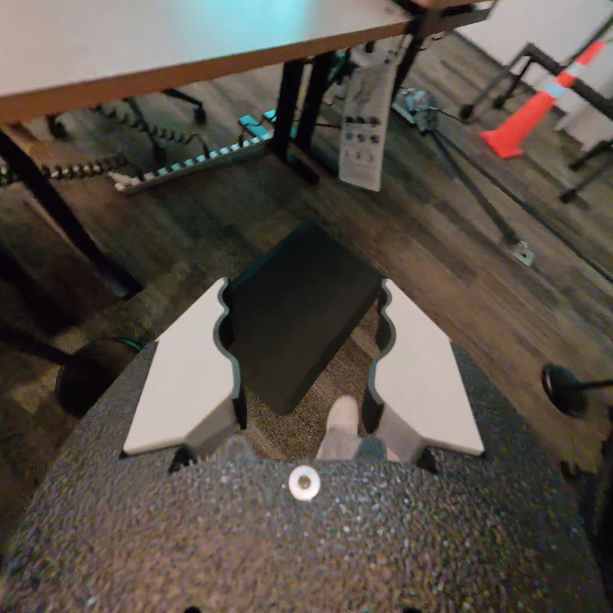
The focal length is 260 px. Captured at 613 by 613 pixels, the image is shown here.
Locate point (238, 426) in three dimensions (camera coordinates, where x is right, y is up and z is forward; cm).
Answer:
(-2.0, -3.6, 7.6)

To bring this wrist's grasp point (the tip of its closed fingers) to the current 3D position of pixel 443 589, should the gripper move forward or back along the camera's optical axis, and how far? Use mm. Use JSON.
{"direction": "back", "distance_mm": 114}

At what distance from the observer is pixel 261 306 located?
1031mm

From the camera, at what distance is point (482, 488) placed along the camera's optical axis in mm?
53

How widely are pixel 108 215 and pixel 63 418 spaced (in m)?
0.74

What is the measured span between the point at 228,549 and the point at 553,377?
5.808 ft

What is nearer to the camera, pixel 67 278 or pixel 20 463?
pixel 20 463

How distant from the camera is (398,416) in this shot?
0.07m

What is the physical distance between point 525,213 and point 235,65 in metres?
2.27

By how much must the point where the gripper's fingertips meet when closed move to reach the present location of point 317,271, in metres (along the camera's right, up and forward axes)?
(0.049, 0.147, 1.023)

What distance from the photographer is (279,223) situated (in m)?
1.24

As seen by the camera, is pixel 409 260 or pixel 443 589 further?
pixel 409 260

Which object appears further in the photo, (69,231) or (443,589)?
(69,231)

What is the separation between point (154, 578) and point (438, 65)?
3834 millimetres

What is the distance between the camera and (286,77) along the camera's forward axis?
1.12 m

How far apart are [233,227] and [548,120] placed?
12.610 ft

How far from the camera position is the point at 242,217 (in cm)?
119.8

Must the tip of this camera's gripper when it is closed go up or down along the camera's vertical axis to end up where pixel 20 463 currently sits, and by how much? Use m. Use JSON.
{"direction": "down", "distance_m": 0.427}

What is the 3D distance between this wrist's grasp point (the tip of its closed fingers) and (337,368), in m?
0.91

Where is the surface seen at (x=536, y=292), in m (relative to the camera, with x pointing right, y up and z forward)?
(1.400, 0.084, 1.563)

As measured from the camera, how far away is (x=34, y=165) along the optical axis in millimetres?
649

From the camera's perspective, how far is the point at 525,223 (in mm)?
1848

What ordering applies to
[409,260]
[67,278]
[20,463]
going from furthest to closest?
[409,260]
[67,278]
[20,463]

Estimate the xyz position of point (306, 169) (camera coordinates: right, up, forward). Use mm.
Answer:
(1, 751, 1411)

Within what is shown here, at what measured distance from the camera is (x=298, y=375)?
0.96m

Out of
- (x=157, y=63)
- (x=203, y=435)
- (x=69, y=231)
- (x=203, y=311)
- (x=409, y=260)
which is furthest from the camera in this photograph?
(x=409, y=260)

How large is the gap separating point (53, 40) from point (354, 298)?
105.1 centimetres
